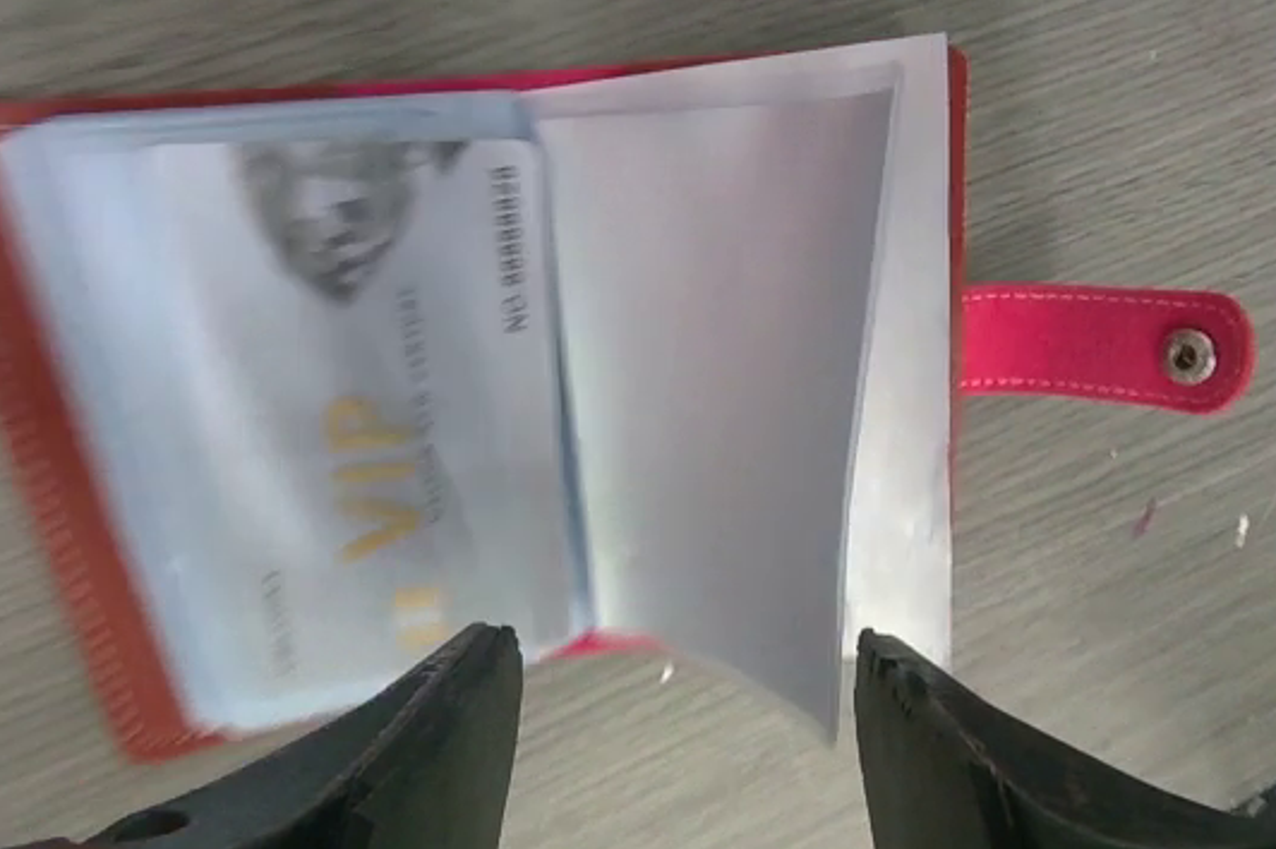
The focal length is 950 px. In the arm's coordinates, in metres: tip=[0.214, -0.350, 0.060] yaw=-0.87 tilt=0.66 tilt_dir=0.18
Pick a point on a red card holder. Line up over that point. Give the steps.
Red card holder: at (1104, 344)
Spot straight below the gripper: (627, 585)
Error right in the image ≈ 0.079 m
Error up in the image ≈ 0.044 m
Image right, in the arm's axes = (cos(yaw), sin(yaw)) = (cos(-0.87), sin(-0.87)) = (0.645, -0.764)
Image up, in the arm's axes = (-sin(yaw), cos(yaw)) = (0.764, 0.645)
Move = error right × image right + error up × image up = 0.079 × (0.645, -0.764) + 0.044 × (0.764, 0.645) = (0.085, -0.032) m
Target = tip + move = (0.214, -0.350) + (0.085, -0.032) = (0.299, -0.382) m
Distance to move = √(0.085² + (-0.032)²) = 0.091 m
Lined up before moving (within 0.02 m)? 0.091 ≥ 0.02, so no
